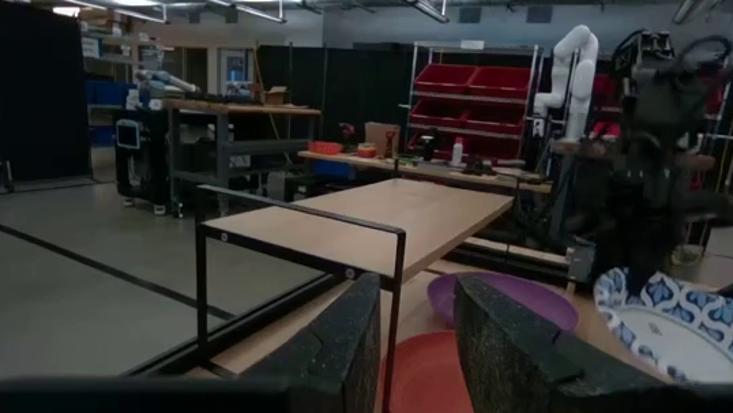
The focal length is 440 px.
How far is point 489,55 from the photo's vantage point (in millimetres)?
3663

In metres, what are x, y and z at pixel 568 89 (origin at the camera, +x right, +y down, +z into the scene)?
(1.155, -0.667, 2.486)

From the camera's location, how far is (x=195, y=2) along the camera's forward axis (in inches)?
193.10

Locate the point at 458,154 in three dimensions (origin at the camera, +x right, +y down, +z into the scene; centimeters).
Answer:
(66.0, -36.8, 315.0)

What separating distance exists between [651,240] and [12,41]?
17.070 feet

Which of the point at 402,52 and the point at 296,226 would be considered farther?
the point at 402,52

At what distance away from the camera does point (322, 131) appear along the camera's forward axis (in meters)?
4.177

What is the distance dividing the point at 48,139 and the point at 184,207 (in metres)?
1.649

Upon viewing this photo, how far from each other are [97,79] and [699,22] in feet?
19.642

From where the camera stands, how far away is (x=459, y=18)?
14.943ft

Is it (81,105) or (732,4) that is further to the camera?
(81,105)

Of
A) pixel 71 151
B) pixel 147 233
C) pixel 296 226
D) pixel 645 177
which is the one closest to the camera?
pixel 296 226

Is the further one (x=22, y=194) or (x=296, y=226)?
(x=22, y=194)

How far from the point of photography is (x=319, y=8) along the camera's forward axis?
187.04 inches

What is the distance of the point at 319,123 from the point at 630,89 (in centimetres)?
375.8

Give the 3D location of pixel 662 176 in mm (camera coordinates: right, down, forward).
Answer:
(315, -32, 454)

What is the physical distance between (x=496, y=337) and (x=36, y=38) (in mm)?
5376

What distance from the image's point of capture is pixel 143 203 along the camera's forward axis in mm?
4166

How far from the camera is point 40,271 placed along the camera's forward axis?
2588 millimetres

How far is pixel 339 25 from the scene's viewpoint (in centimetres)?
475.3

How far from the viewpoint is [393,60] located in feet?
13.031

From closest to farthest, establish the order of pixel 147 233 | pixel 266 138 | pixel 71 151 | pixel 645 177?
1. pixel 645 177
2. pixel 147 233
3. pixel 266 138
4. pixel 71 151

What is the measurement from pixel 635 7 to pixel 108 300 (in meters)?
5.017
